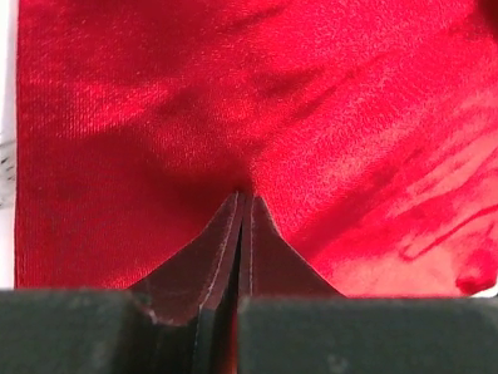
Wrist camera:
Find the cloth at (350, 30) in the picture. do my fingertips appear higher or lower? Lower
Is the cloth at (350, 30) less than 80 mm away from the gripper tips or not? Yes
